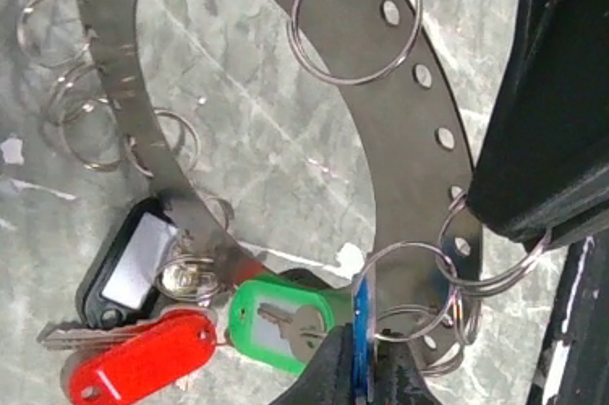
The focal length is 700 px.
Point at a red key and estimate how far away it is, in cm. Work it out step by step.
Pixel: (167, 352)
Edge pixels: (72, 404), (212, 325)
Size in pixels = √((212 - 72)² + (404 - 325)²) = 161 px
Real size ≈ 4.8 cm
Distance from the camera = focal length × real size / size in pixels = 700 × 4.8 / 161 = 20.9 cm
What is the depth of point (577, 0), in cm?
10.1
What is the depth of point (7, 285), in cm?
20.6
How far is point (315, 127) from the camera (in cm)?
26.1
